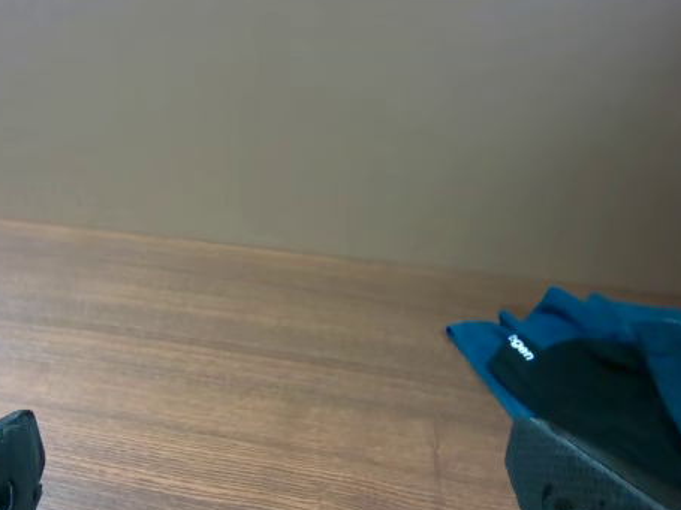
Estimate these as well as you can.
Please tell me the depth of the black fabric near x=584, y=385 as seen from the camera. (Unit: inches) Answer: 15.2
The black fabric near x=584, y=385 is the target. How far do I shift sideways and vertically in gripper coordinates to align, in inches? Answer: right: 9.4; down: 7.2
